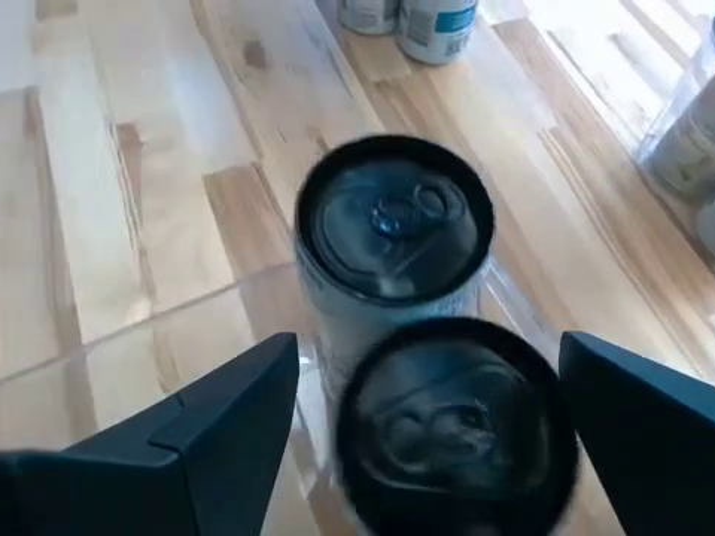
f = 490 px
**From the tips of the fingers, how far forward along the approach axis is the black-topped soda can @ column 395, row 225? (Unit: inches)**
1.0 in along the approach axis.

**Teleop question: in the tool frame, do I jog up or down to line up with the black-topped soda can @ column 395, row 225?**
It's up in the gripper's frame.

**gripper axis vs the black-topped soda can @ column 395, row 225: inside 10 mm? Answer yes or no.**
no

